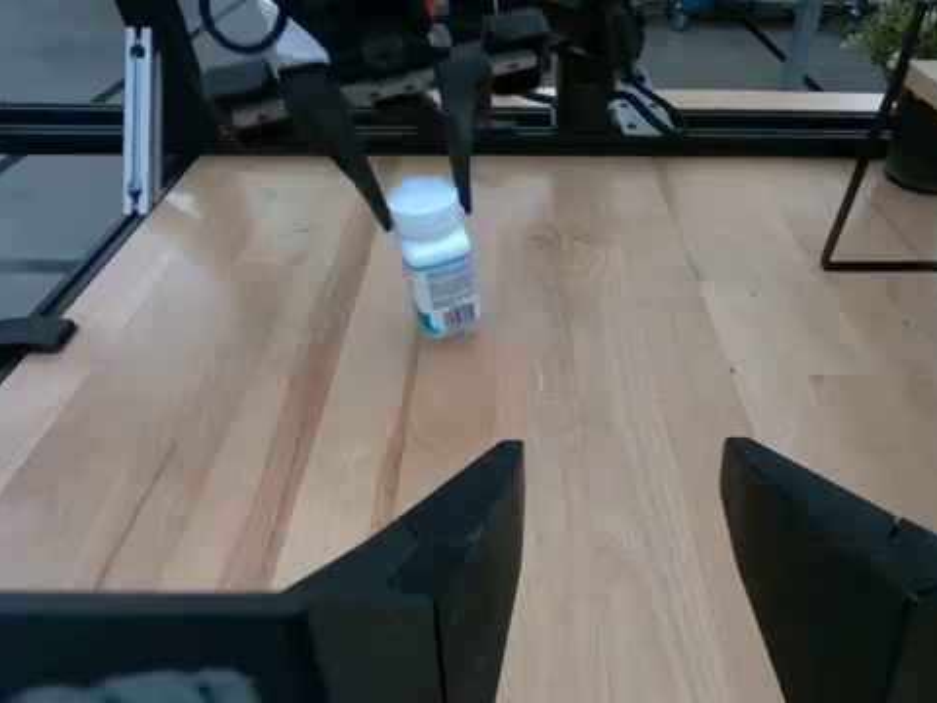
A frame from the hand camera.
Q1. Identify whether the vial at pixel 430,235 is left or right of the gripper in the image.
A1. The vial at pixel 430,235? left.

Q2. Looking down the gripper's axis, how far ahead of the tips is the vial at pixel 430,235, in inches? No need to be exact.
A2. Looks like 10 inches.

